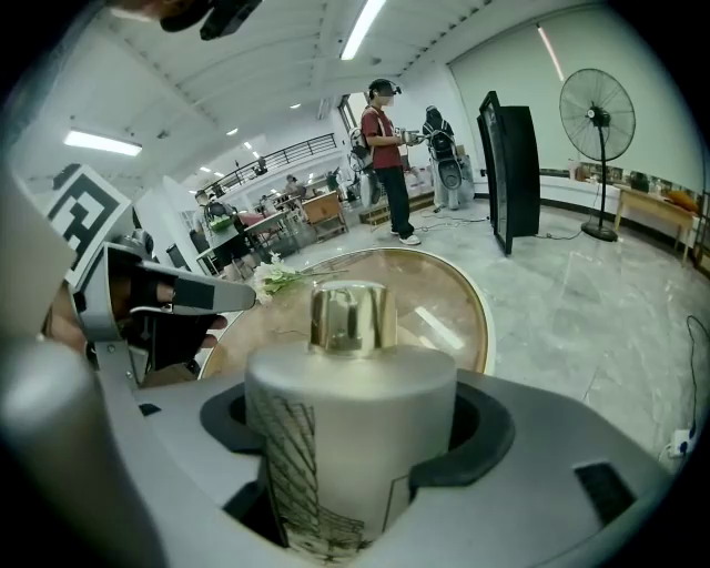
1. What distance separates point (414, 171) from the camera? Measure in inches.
Estimated at 116.2 inches.
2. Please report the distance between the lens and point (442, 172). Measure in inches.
The camera is 81.6 inches from point (442, 172).
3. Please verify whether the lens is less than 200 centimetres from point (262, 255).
No
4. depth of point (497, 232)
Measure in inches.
I'd estimate 43.1 inches.
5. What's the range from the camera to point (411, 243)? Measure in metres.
Around 1.550 metres.
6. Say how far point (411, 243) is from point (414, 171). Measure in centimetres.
Around 244.4 centimetres.
